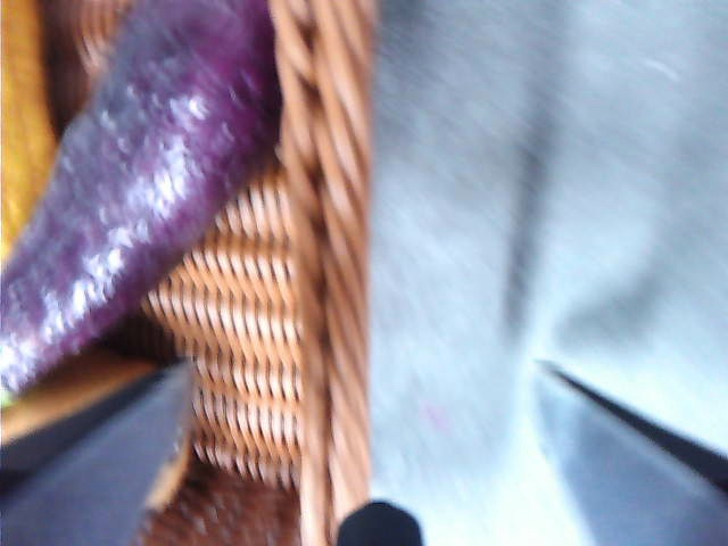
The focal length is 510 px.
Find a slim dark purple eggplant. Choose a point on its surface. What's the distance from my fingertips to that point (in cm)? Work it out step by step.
Where the fingertips would meet: pixel (372, 370), depth ~ 13.4 cm
Slim dark purple eggplant: pixel (126, 193), depth ~ 12.6 cm
Ahead = object depth - fingertip depth = 12.6 - 13.4 = -0.8 cm
Right of the fingertips ~ -6.0 cm
Down from the fingertips ~ -4.5 cm
Distance = sqrt(ahead**2 + right**2 + down**2) = sqrt((-0.8)**2 + (-6.0)**2 + (-4.5)**2) = 7.5 cm
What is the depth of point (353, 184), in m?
0.11
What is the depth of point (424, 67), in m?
0.14
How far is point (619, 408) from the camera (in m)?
0.10
